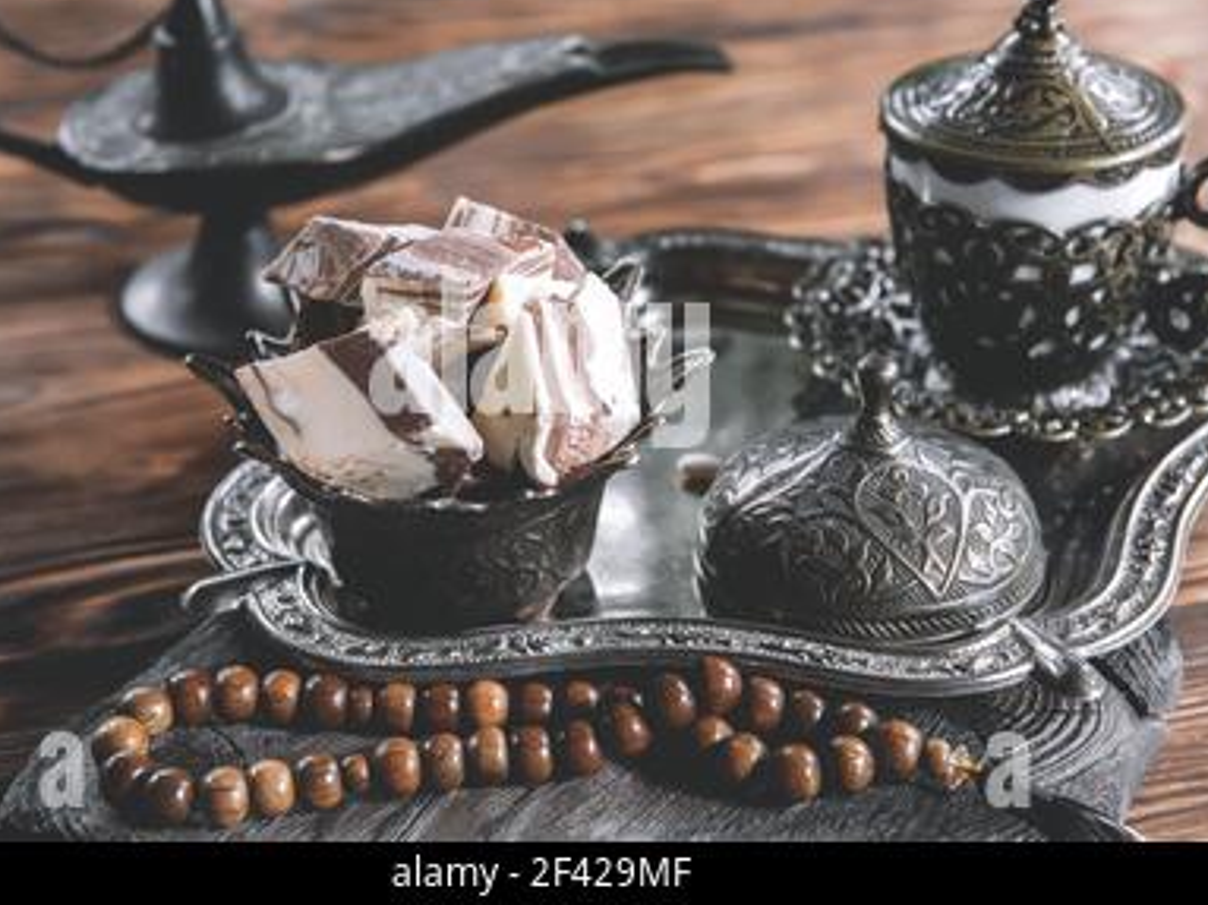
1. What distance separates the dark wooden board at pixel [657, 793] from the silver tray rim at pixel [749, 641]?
1.7 in
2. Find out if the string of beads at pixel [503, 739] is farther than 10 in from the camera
Yes
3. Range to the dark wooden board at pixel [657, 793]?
27.3 in
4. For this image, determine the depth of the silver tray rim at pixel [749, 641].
27.8 in
